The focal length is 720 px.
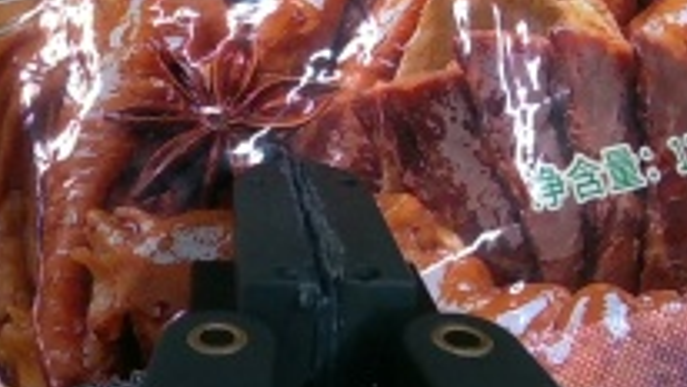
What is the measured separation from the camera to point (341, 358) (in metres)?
0.076

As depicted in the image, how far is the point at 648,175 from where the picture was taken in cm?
12.1

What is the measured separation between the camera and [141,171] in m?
0.104

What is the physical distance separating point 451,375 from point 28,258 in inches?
2.54

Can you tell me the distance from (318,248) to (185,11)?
51 mm

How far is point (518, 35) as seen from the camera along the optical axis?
0.122 meters

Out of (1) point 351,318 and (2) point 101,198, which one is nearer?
(1) point 351,318

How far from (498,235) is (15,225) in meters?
0.072

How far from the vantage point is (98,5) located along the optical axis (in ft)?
0.355

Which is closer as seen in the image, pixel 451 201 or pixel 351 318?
pixel 351 318

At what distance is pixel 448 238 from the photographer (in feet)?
0.367

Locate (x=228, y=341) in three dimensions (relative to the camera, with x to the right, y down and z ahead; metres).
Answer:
(-0.011, 0.014, 0.069)

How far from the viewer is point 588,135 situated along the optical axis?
120mm

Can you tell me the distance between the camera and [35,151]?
0.336ft

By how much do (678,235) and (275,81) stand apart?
6.6 centimetres

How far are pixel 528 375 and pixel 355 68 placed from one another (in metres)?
0.060

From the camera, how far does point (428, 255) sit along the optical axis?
4.37 inches

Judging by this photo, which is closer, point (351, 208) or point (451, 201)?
point (351, 208)

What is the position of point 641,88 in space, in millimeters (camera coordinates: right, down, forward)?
(47, -17, 125)

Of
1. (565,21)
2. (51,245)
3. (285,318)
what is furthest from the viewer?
(565,21)

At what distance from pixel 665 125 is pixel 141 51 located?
0.084 meters

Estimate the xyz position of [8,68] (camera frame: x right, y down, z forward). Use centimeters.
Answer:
(-5.2, -1.9, 10.4)

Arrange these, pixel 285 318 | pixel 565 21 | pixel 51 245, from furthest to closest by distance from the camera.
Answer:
1. pixel 565 21
2. pixel 51 245
3. pixel 285 318
